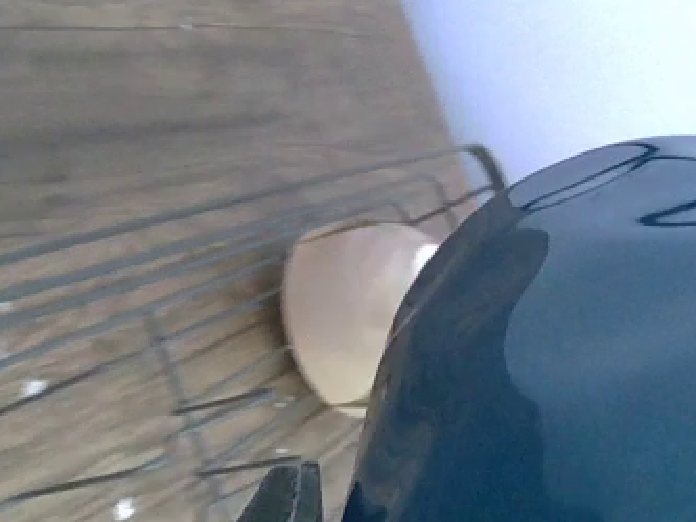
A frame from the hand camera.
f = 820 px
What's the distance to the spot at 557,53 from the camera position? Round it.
roughly 29 in
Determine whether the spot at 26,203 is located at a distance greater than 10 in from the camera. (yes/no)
yes
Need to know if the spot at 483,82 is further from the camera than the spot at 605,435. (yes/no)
yes
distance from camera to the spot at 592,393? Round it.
roughly 3 in
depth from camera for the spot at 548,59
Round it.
roughly 29 in
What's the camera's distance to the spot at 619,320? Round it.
roughly 3 in
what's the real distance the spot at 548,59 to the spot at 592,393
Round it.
roughly 28 in
